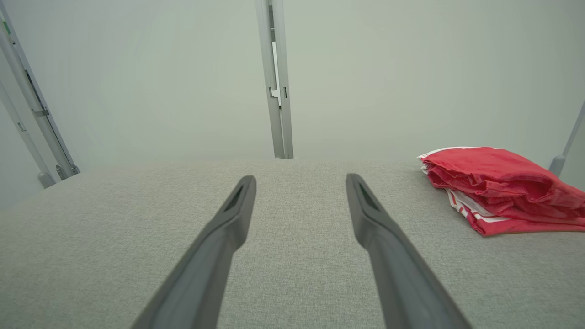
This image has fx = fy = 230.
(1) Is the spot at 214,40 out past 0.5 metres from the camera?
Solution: yes
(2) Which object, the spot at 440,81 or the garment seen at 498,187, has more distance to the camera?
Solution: The spot at 440,81.
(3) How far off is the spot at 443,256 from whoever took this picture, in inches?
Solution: I'd estimate 9.9 inches.
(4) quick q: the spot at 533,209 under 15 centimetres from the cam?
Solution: no
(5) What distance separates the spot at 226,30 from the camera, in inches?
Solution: It's 28.6 inches away.
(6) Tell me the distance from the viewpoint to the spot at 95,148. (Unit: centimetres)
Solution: Roughly 100.1 centimetres from the viewpoint.
